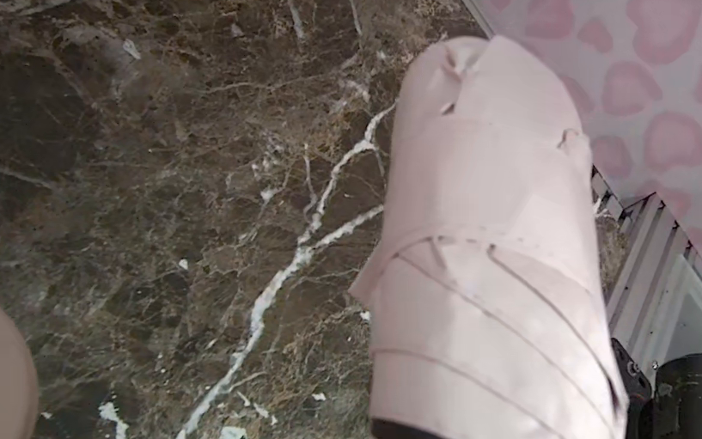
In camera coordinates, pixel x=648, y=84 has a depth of 572 mm.
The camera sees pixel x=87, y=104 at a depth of 349 mm.
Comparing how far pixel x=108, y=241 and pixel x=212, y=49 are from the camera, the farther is pixel x=212, y=49.
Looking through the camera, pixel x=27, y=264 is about 307 mm away.
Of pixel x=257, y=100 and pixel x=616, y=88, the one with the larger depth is pixel x=616, y=88.
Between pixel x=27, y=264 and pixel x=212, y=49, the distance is 162 mm.
